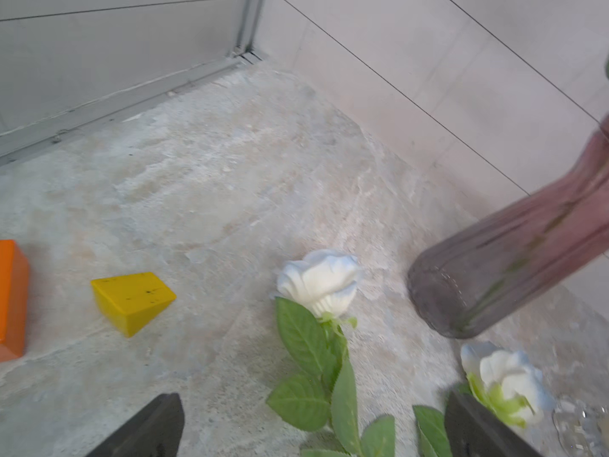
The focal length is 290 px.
Input: Depth of point (311,86) from the viewer? Use millimetres.
Output: about 504 millimeters
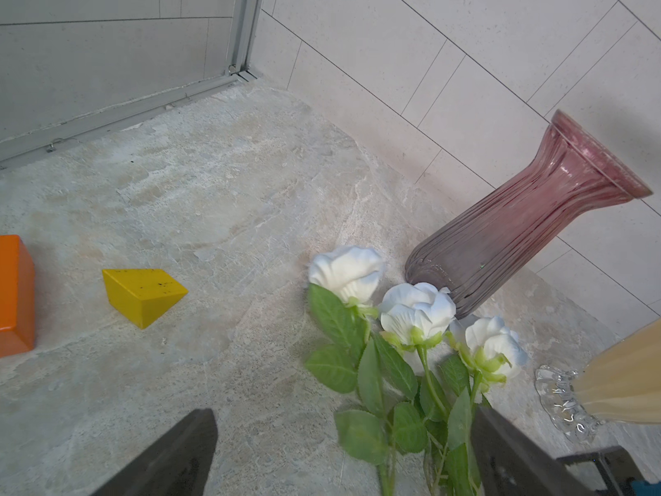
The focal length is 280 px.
Input: Depth of point (425,207) from the viewer? Use millimetres.
Output: about 476 millimeters
